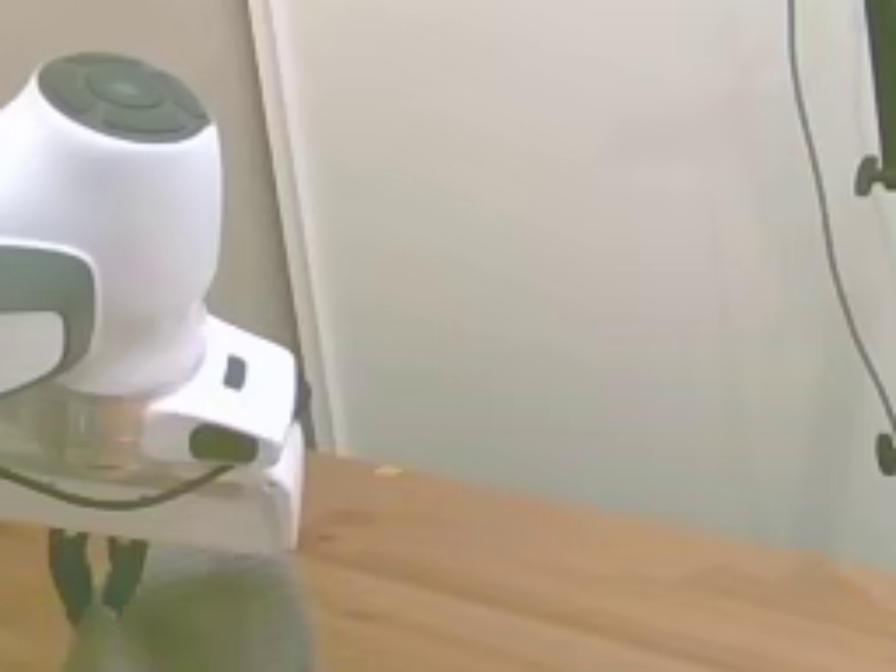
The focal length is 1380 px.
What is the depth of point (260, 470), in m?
0.649
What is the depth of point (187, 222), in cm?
55.9
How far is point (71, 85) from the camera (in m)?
0.538
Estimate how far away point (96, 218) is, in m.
0.537
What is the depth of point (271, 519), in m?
0.681
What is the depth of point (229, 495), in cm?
67.2
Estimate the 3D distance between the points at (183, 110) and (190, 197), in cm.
3.5
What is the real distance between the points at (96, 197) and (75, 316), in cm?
4.8
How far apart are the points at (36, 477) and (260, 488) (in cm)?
10.9
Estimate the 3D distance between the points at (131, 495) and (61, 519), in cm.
4.2
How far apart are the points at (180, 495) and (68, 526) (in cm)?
6.9
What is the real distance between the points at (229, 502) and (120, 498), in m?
0.053
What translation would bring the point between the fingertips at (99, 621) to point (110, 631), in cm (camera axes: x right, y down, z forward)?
0.8, 0.3, -1.1
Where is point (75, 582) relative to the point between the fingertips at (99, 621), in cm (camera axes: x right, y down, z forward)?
-0.6, -2.9, -3.6
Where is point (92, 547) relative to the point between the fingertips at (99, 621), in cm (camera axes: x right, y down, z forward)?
0.7, -5.2, -5.3
